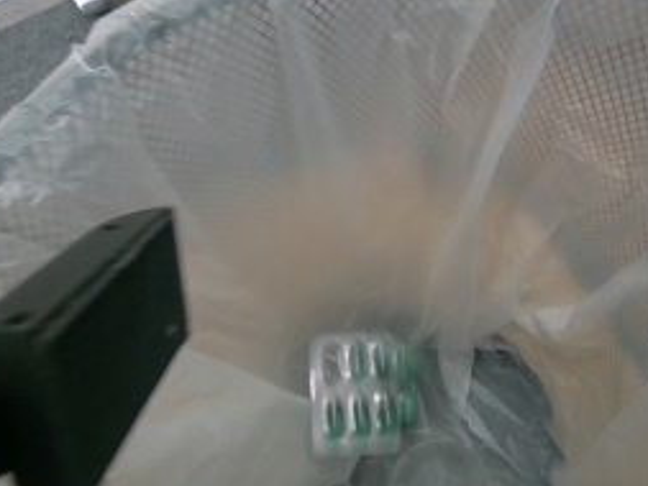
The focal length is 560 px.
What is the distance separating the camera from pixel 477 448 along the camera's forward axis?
32.9 cm

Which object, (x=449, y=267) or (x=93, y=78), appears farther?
(x=449, y=267)

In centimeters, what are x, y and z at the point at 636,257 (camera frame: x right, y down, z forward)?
(11.8, 0.5, 19.8)

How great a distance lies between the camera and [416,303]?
0.31 meters

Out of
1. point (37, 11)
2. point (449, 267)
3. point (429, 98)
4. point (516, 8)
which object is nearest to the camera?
point (516, 8)

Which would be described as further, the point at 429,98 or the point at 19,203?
the point at 429,98

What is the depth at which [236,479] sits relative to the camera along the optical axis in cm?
18.9

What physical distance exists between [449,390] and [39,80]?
1.31 m

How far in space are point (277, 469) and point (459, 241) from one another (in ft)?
0.41

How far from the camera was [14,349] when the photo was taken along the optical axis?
6.8 centimetres

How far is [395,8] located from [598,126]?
0.08 metres

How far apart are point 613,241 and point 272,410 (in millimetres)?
144

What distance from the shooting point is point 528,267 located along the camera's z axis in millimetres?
250

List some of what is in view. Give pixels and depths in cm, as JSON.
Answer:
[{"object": "blister pack", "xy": [364, 395], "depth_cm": 30.4}]

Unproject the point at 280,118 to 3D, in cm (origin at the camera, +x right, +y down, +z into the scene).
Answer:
(-1.3, -3.9, 17.6)

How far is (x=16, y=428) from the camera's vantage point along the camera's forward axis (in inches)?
2.83

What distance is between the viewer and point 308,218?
218mm

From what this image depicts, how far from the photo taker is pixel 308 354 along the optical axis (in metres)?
0.28
